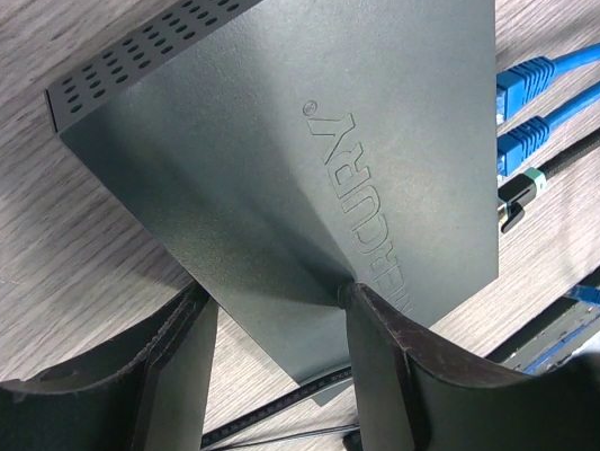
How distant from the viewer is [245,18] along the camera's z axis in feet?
0.272

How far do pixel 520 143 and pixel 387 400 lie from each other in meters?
0.115

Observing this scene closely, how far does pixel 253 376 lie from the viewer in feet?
0.642

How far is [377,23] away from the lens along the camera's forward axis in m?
0.096

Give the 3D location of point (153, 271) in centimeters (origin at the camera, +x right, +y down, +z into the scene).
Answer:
(-4.5, 1.4, 13.5)

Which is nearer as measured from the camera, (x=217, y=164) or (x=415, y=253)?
(x=217, y=164)

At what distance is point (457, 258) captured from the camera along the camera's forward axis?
16.9 cm

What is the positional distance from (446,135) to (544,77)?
0.051 meters

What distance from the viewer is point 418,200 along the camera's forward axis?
0.451 ft

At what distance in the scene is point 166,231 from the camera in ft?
0.333

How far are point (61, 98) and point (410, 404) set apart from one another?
8.7cm

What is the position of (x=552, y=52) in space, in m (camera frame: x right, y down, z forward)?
(0.095, -0.065, 0.169)

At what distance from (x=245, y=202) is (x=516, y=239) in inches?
7.58

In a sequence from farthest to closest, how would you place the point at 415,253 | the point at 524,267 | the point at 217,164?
the point at 524,267
the point at 415,253
the point at 217,164

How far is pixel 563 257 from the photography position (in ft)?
0.975

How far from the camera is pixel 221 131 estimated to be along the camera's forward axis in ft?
0.306

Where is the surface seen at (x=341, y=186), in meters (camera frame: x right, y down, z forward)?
(0.011, -0.010, 0.119)

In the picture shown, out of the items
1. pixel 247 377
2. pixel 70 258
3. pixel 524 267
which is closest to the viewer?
pixel 70 258

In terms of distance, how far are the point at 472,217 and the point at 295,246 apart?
0.233 feet

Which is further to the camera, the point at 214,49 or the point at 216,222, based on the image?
the point at 216,222

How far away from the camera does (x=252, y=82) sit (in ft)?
0.297

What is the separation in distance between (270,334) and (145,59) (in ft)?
0.295

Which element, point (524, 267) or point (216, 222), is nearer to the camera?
point (216, 222)
